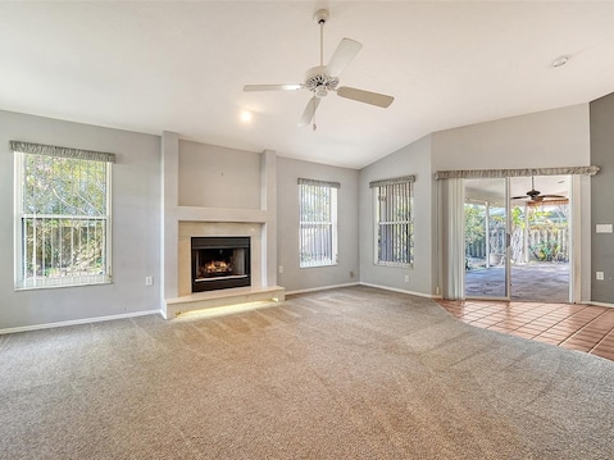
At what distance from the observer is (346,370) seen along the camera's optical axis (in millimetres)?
2563

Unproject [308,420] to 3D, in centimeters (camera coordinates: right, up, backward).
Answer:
(0, -121, -188)

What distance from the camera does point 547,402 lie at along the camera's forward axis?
2.12 metres

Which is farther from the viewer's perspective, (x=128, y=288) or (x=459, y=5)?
(x=128, y=288)

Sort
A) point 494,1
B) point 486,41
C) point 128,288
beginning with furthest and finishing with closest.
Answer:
point 128,288
point 486,41
point 494,1

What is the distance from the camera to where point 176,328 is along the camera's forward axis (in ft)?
12.0

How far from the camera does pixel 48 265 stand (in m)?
3.65

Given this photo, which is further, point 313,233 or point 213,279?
point 313,233

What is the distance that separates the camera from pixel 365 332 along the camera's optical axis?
11.6 feet

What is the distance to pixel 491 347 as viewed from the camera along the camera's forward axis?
3083 mm

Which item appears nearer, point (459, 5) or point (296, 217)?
point (459, 5)

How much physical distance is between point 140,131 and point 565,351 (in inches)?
224

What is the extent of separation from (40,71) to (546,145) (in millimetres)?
6834

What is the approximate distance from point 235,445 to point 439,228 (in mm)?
4787

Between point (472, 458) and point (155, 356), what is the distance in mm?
2639

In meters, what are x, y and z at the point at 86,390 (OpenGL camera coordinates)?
(-1.71, -1.24, -2.23)

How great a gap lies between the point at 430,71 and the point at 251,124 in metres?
2.42

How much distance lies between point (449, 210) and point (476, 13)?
321cm

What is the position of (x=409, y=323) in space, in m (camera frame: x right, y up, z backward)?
(1.32, -1.21, -3.90)

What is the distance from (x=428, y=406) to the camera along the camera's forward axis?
2.05 metres

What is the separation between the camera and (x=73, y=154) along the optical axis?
3.73 metres

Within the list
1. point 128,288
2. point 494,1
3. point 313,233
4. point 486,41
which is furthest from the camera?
point 313,233

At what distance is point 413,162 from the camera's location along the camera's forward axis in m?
5.72
